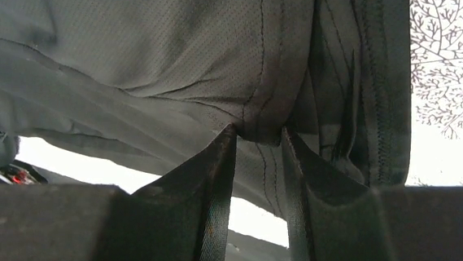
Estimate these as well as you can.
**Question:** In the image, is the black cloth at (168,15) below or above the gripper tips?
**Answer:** Above.

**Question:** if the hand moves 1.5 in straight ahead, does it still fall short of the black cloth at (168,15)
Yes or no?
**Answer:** No.

